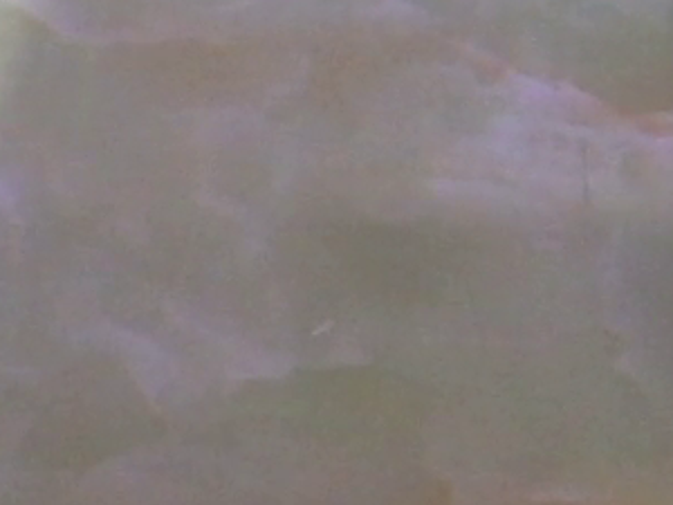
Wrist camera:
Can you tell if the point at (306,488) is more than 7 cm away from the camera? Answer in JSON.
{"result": true}
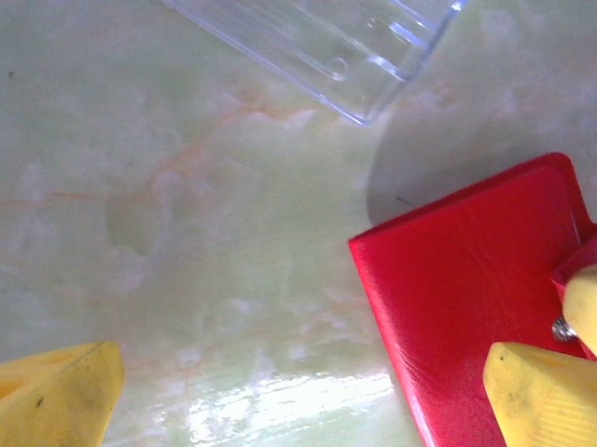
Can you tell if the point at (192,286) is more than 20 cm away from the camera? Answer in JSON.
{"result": false}
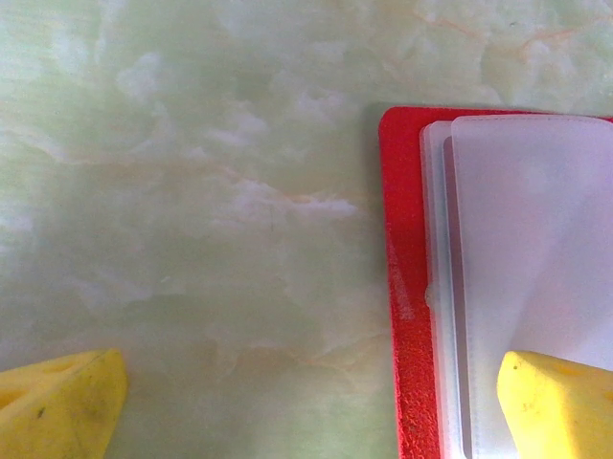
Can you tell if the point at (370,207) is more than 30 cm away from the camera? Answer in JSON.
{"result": false}
